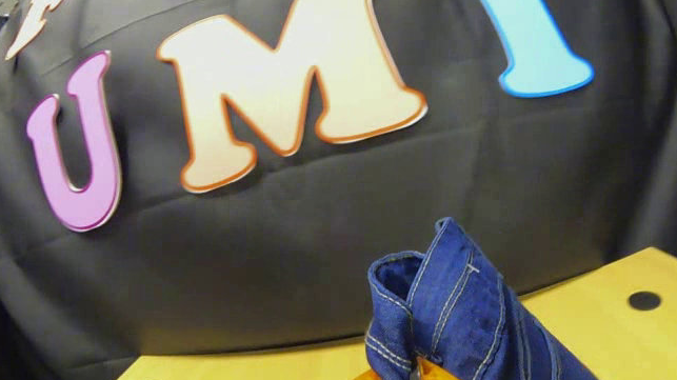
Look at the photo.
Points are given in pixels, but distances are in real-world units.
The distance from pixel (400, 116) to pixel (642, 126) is 20.5 inches.
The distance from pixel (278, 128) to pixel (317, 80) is 4.1 inches.
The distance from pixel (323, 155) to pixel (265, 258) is 9.0 inches.
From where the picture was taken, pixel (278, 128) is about 20.5 inches away.
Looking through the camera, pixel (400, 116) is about 20.0 inches away.
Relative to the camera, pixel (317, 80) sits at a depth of 19.9 inches.
